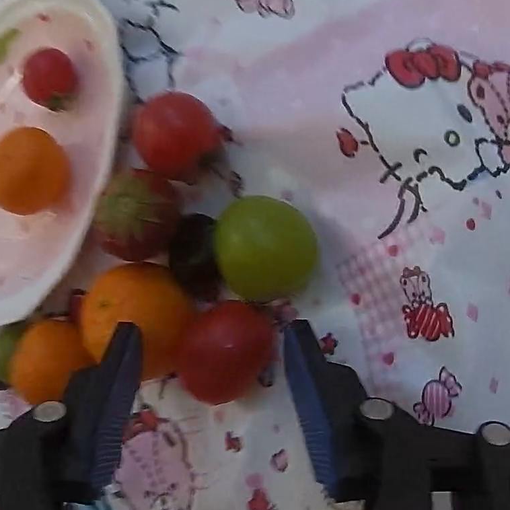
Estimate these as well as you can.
Prompt: Give me the width of the red tomato located at 224,349, please. Use centimetres.
Response: About 2.7 cm.

Prompt: At what distance from the camera does the red tomato located at 224,349 appear? Use centimetres.
Response: Looks like 12.5 cm.

Prompt: Work out how far the strawberry located at 48,76 is from the camera's viewpoint. Use centimetres.
Response: Depth: 19.2 cm.

